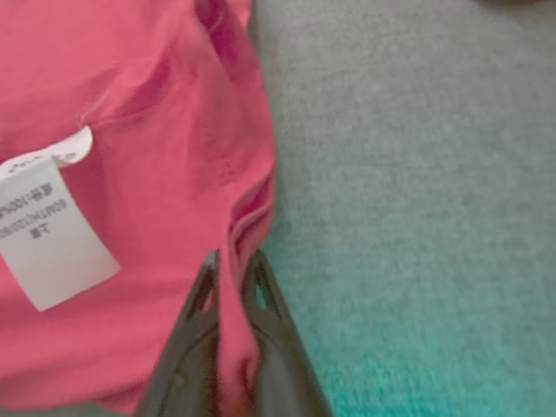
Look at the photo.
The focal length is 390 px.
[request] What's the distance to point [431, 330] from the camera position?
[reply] 9.1 cm.
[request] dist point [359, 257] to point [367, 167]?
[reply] 2.7 cm.
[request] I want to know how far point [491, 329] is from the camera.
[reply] 9.0 cm.
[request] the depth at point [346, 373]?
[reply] 8.8 cm.
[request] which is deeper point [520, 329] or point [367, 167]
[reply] Point [367, 167].
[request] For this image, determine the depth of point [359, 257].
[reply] 10.1 cm.
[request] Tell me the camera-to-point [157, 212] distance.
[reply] 10.9 cm.
